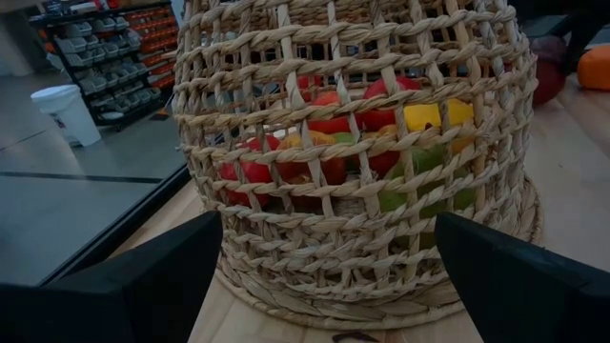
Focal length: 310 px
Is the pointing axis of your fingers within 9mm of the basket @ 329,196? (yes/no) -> No
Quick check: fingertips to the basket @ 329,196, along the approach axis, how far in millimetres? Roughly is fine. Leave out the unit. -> 73
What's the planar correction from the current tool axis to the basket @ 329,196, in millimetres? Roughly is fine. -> 3 to the right / 20 down
